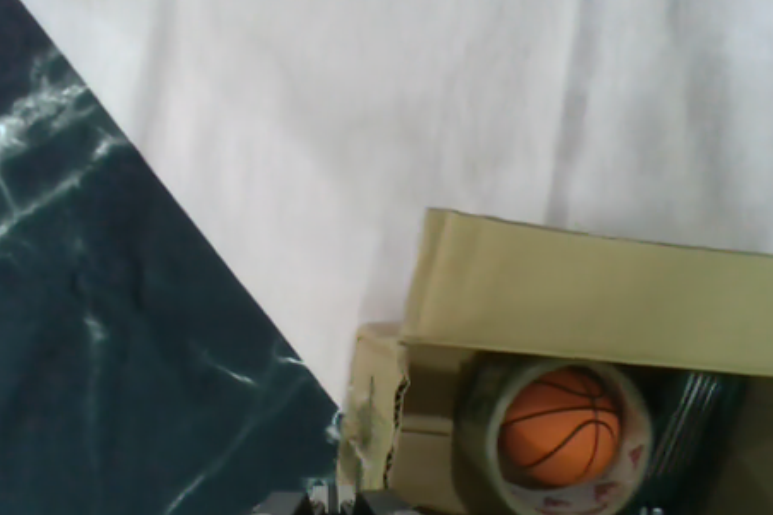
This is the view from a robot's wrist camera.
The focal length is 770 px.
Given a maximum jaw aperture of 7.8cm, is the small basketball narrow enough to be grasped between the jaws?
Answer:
yes
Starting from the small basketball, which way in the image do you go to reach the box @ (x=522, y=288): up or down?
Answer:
up
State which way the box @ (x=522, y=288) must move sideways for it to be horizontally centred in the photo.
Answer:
left
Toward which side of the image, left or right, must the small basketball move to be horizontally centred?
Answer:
left
